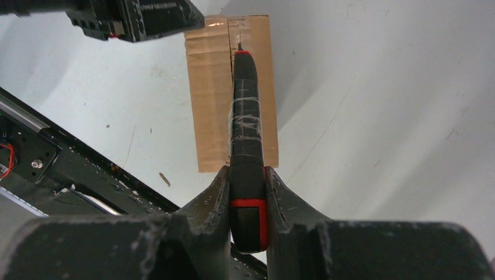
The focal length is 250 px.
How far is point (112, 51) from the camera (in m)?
0.386
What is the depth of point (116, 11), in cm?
19.6
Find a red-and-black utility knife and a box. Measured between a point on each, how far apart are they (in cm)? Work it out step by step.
Red-and-black utility knife: pixel (246, 178), depth ≈ 11.9 cm
Box: pixel (212, 42), depth ≈ 27.4 cm
Gap across the image ≈ 13.1 cm
Depth gap = 27.4 − 11.9 = 15.5 cm
Straight-line distance = √(gap across the image² + depth gap²) = √(13.1² + 15.5²) = 20.3 cm
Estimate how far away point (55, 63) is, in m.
0.383
